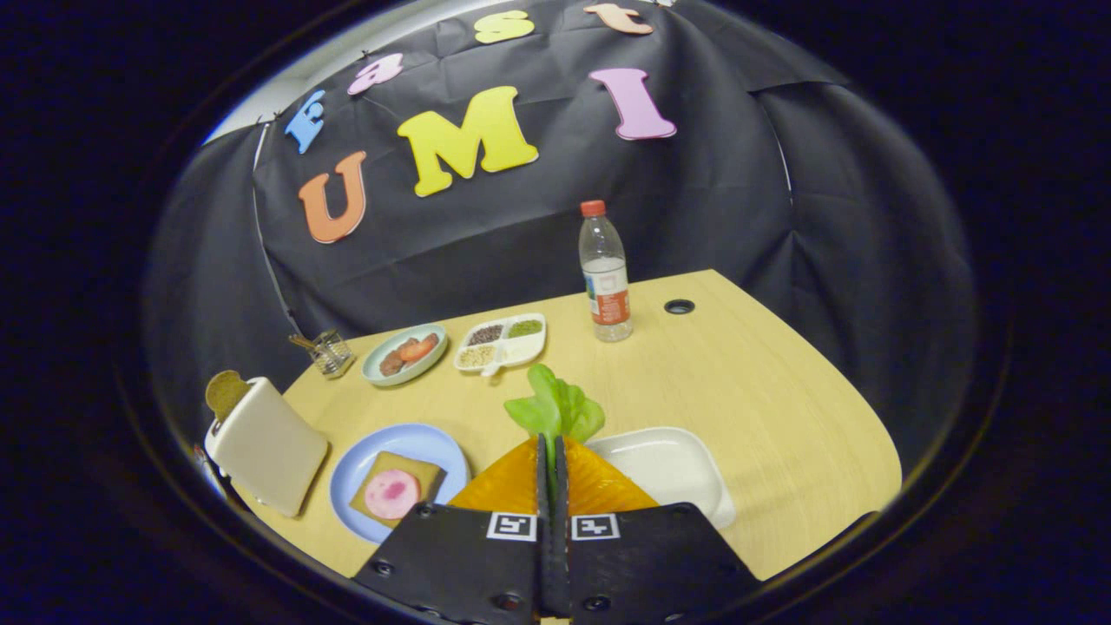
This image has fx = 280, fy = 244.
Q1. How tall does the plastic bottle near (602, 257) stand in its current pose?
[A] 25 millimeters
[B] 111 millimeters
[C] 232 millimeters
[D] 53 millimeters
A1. [C]

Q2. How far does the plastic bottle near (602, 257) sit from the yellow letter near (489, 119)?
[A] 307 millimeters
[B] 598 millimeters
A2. [B]

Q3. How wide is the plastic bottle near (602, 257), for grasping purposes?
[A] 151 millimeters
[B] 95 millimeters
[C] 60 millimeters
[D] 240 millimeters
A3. [C]

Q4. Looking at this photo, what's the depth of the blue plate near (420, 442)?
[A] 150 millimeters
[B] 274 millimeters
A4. [B]

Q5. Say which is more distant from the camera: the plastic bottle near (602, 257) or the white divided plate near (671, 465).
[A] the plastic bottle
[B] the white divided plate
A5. [A]

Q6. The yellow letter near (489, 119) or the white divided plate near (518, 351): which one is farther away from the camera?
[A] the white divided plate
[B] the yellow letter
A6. [B]

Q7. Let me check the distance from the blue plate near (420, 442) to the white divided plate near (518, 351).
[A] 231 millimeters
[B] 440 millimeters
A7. [A]

